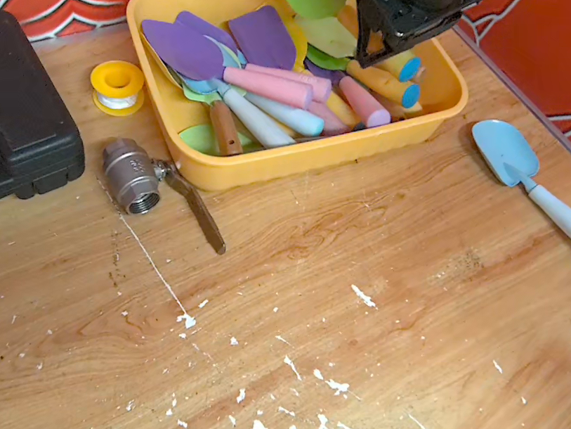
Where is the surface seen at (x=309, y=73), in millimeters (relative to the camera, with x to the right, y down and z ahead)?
(26, -160, 591)

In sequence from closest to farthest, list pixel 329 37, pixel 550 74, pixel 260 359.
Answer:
pixel 260 359 < pixel 329 37 < pixel 550 74

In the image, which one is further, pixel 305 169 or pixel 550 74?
pixel 550 74

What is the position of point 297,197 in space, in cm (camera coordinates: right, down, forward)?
(1.0, -1.7, 52.2)

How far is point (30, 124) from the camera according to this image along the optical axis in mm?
406

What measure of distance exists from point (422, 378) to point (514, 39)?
55.2cm

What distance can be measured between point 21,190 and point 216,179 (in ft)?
0.603

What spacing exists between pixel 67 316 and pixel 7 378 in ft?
0.211

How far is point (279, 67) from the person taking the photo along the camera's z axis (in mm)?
581

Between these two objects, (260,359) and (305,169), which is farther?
(305,169)

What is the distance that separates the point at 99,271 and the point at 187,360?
114 millimetres

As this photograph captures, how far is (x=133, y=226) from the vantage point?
45.3cm

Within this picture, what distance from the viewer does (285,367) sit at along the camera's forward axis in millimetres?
421

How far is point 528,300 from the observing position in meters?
0.526

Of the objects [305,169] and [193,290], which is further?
[305,169]

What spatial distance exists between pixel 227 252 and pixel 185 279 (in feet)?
0.163

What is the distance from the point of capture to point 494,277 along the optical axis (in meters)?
0.529

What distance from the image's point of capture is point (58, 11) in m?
0.560

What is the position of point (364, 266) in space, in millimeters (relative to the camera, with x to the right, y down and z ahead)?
(77, 51, 495)

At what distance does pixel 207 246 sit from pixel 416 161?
28.0cm

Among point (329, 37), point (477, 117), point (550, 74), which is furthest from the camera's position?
point (550, 74)

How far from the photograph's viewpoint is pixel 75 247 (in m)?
0.427

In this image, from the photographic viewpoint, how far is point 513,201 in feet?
1.955
